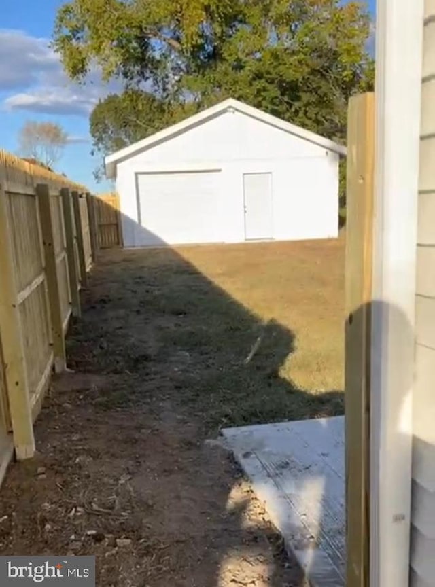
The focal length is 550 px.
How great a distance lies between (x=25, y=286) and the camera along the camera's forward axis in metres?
4.12

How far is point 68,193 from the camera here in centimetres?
803

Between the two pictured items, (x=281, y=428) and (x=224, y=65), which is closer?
(x=281, y=428)

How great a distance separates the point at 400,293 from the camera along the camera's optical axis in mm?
1317

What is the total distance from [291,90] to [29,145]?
20742 mm

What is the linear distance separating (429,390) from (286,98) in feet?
82.4

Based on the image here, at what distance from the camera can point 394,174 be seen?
127 cm

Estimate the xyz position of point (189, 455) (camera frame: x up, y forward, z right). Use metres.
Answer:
(-1.04, 3.53, -0.18)

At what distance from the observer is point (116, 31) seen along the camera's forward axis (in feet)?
78.4

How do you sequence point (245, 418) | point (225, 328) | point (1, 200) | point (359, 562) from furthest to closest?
1. point (225, 328)
2. point (245, 418)
3. point (1, 200)
4. point (359, 562)

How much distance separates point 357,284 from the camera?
4.72 feet

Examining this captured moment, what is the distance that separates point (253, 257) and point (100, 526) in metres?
12.0

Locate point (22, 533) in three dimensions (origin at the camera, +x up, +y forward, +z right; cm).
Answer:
(-117, 268, -95)

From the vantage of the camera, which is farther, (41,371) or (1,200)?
(41,371)

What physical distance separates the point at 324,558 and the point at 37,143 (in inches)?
1568

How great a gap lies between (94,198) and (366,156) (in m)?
16.6

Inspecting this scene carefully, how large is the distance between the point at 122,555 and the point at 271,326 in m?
4.63

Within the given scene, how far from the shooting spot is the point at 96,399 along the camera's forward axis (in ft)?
15.1

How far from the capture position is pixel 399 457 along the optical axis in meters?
1.36

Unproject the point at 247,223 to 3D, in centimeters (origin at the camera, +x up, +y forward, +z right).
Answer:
(242, 1895, 102)

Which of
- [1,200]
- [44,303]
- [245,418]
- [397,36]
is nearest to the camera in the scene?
[397,36]

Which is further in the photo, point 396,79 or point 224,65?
point 224,65

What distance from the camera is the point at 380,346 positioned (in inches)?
53.5
